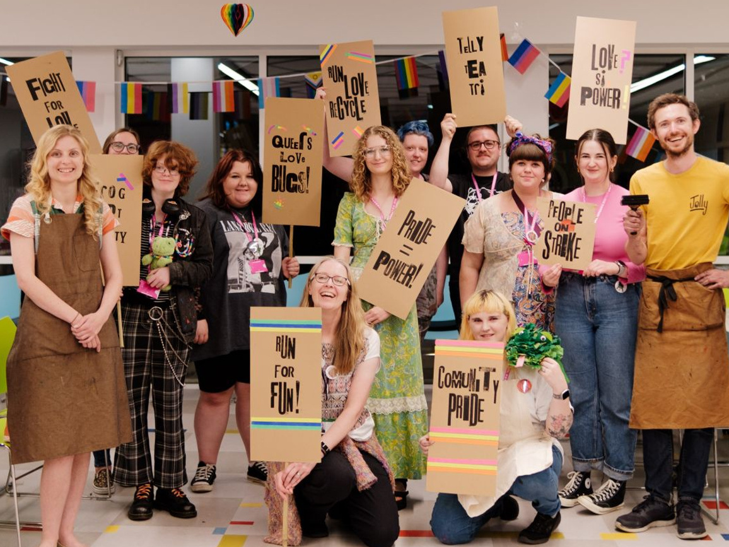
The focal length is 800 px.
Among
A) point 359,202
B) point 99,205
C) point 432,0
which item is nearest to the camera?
point 99,205

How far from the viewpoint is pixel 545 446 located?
9.55 ft

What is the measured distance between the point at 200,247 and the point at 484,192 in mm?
1328

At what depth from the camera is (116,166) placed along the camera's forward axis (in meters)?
3.19

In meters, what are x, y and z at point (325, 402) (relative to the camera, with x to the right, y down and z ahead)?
(-0.14, 0.48, 2.96)

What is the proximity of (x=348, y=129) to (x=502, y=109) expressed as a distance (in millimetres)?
717

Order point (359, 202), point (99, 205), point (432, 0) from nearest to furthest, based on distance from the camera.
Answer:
point (99, 205) < point (359, 202) < point (432, 0)

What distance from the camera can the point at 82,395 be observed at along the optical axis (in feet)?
8.79

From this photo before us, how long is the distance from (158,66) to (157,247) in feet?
9.31

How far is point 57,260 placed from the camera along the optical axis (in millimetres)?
2646

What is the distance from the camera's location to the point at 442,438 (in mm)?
2658

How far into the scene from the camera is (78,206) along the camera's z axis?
2.71m

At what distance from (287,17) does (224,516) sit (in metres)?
3.42

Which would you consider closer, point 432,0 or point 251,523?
point 251,523

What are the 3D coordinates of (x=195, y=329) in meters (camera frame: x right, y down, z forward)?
(-0.69, 0.23, 3.25)

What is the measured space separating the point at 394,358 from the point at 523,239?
2.35ft

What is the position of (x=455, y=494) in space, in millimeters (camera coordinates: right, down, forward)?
(338, 821, 2964)

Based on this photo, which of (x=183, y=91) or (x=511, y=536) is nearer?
(x=511, y=536)

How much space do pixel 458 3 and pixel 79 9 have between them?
252 cm

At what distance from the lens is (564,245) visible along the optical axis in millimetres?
3059

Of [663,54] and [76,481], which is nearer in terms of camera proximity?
[76,481]

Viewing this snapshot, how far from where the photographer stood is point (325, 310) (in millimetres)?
2968

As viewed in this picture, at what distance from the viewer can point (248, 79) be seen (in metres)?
5.40
